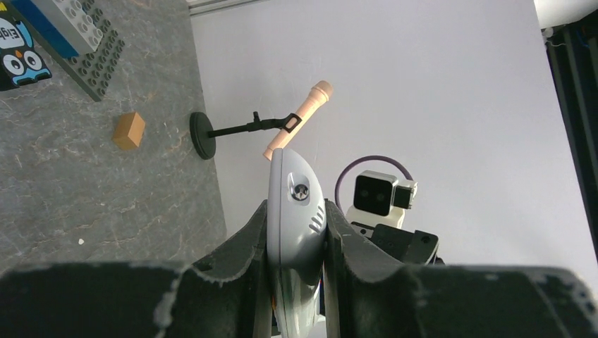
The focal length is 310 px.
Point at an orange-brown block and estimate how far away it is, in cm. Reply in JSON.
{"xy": [127, 136], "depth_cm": 41.0}
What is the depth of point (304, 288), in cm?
10.7
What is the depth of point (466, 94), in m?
0.816
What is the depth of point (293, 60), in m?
0.855
